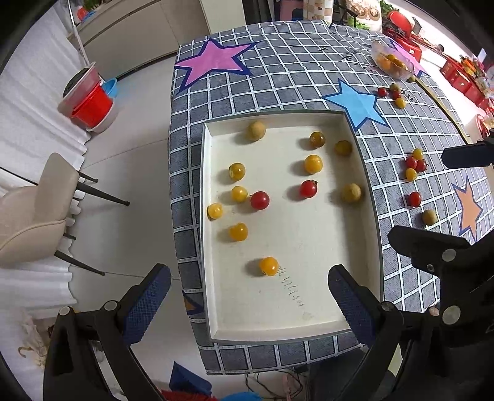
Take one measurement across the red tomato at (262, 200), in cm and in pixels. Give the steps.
True span ≈ 2.3 cm
Opposite edges: (250, 200), (269, 200)
Span in pixels = 269 - 250 = 19 px
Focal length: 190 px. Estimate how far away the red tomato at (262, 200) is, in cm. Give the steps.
Distance = focal length · true span / span in pixels = 190 · 2.3 / 19 = 23.0 cm
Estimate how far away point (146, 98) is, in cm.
108.8
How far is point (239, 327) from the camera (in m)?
0.209
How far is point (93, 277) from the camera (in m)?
0.831
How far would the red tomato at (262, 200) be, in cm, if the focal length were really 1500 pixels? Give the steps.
Distance = focal length · true span / span in pixels = 1500 · 2.3 / 19 = 181.6 cm
